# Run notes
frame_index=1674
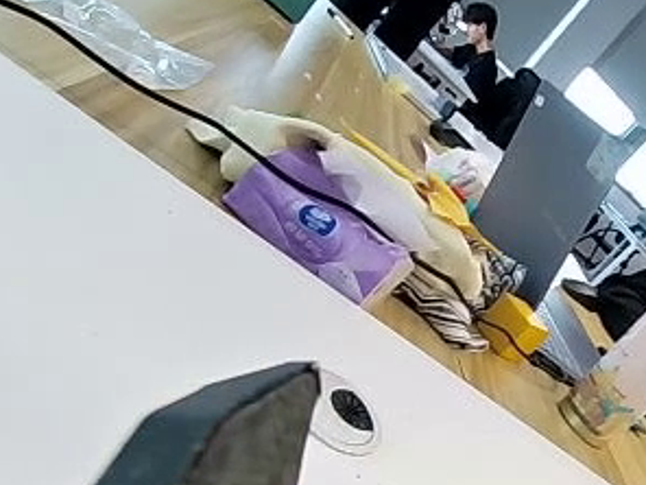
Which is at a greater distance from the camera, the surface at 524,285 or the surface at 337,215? the surface at 524,285
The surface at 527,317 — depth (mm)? about 636 millimetres
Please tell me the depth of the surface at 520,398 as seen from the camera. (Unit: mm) about 584 millimetres
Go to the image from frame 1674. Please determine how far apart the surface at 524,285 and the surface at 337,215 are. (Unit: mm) about 334 millimetres
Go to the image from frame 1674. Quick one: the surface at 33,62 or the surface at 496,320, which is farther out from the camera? the surface at 496,320
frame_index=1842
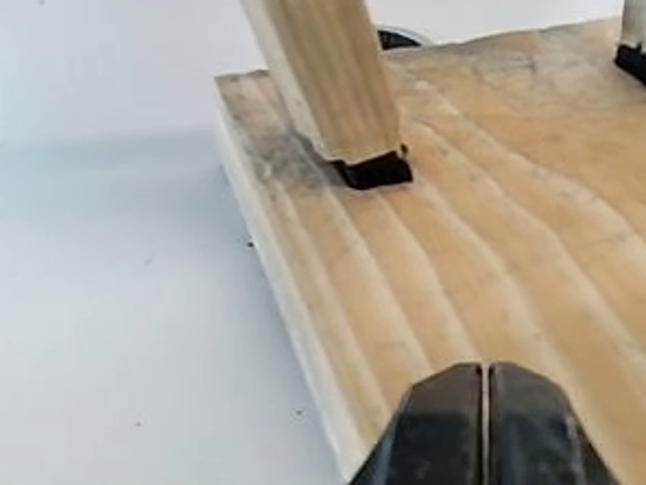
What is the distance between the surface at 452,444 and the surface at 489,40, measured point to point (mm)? about 182 millimetres
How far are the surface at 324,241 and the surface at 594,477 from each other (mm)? about 92 millimetres
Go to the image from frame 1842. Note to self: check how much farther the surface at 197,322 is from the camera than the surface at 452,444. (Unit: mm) about 98 millimetres
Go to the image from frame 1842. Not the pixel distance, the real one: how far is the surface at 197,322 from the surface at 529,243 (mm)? about 80 millimetres
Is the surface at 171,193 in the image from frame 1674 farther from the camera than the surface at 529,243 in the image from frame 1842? yes
